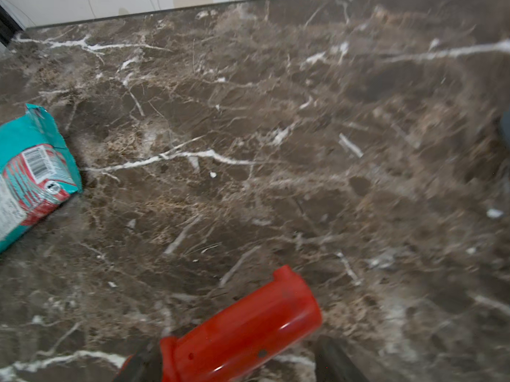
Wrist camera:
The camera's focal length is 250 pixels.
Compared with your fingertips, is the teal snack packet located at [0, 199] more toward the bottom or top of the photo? top
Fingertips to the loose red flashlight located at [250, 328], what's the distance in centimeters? 4.6 centimetres
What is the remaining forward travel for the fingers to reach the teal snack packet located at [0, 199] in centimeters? 14.2 centimetres
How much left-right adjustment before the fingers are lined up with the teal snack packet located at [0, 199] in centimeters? 21.6 centimetres to the left
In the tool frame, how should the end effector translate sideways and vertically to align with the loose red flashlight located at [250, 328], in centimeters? 0.7 centimetres to the right, then 3.0 centimetres down
